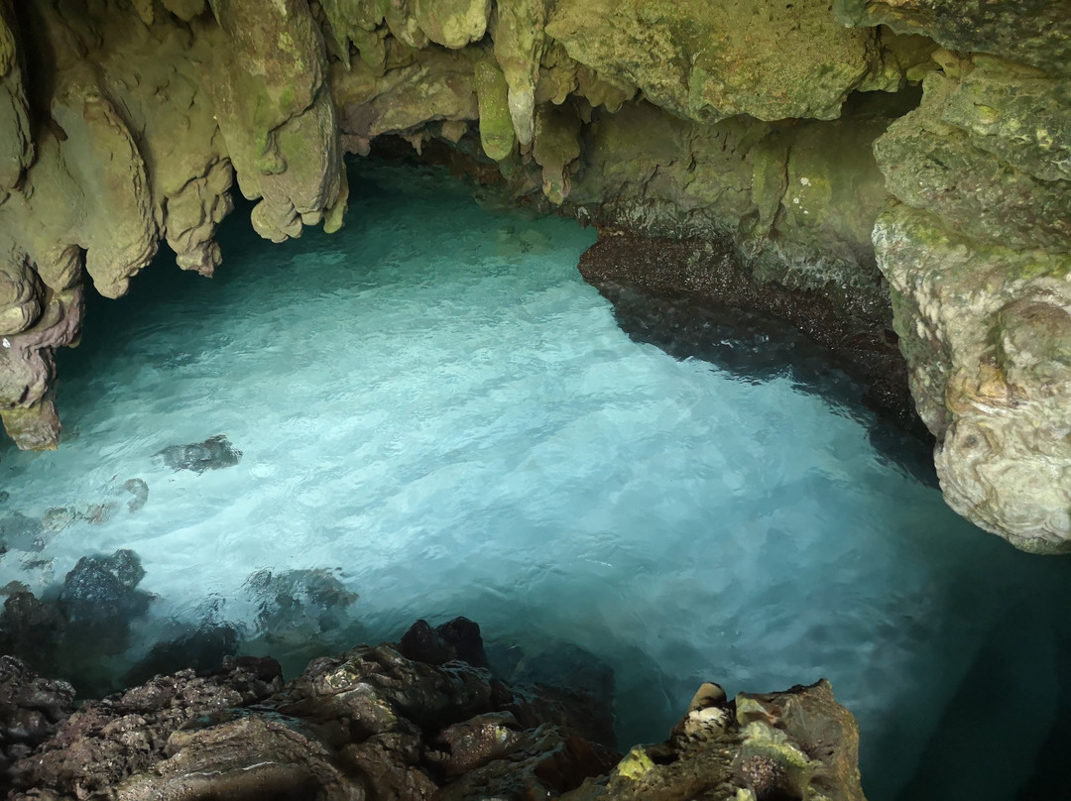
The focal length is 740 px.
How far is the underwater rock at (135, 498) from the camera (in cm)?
683.6
